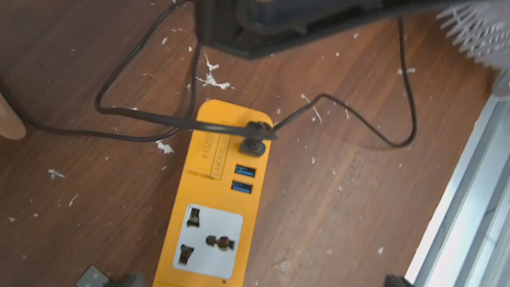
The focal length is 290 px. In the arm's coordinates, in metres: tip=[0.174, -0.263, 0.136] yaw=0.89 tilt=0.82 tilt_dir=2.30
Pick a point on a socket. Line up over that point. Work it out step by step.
Socket: at (210, 232)
Spot straight below the gripper: (236, 246)
Gap right in the picture ≈ -0.015 m
Gap up in the picture ≈ 0.007 m
Picture right, in the arm's axes = (cos(yaw), sin(yaw)) = (cos(0.89), sin(0.89)) = (0.629, 0.777)
Picture up, in the arm's axes = (-sin(yaw), cos(yaw)) = (-0.777, 0.629)
Move = gap right * picture right + gap up * picture up = -0.015 * (0.629, 0.777) + 0.007 * (-0.777, 0.629) = (-0.015, -0.007) m
New position = tip + move = (0.174, -0.263) + (-0.015, -0.007) = (0.159, -0.270) m
Length of the move = sqrt((-0.015)^2 + (-0.007)^2) = 0.017 m
Already lined up (within 0.02 m)? 0.017 < 0.02, so yes
